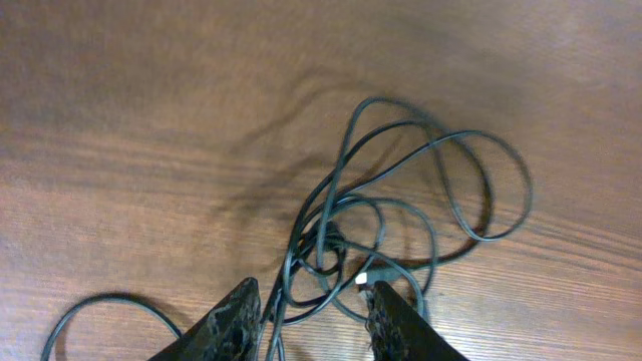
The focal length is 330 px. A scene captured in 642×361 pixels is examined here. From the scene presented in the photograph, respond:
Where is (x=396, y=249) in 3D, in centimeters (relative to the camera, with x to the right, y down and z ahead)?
(5.4, 4.9, 23.3)

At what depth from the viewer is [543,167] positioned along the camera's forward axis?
0.277m

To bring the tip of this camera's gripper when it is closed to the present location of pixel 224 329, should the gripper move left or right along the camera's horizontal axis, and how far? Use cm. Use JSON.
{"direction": "left", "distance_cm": 1.8}

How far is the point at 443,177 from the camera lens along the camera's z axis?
0.249 metres

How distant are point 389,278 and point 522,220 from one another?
128 millimetres

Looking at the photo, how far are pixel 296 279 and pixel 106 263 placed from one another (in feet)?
0.364

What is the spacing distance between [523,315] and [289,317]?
0.622ft

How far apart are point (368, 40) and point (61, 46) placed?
0.196m

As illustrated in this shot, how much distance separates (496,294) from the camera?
253mm

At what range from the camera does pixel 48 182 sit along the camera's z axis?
0.590 ft

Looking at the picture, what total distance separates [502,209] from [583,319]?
12.3 cm

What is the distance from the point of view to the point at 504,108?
0.271 m

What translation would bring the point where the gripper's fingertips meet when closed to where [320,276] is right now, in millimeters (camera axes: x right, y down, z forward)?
(0, 28, 115)

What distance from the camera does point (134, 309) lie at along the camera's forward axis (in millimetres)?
186

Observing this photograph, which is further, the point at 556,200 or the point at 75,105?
the point at 556,200

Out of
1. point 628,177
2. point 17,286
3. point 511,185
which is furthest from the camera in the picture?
point 628,177

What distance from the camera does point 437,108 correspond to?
253 mm

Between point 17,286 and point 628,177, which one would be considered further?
point 628,177

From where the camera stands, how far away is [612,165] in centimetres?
29.9

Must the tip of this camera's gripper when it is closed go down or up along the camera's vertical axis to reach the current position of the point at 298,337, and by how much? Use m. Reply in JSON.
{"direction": "down", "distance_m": 0.067}

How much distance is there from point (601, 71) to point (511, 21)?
0.110 meters

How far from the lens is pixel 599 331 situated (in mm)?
278

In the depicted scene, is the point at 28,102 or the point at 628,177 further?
the point at 628,177

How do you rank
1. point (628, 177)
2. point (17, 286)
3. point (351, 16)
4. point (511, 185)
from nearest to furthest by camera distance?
point (17, 286) < point (351, 16) < point (511, 185) < point (628, 177)

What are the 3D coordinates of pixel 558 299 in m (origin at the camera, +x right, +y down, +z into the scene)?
(0.197, 0.099, 0.269)

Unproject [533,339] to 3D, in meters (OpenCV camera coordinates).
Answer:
(0.170, 0.127, 0.258)

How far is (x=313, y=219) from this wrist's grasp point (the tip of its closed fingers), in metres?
0.123
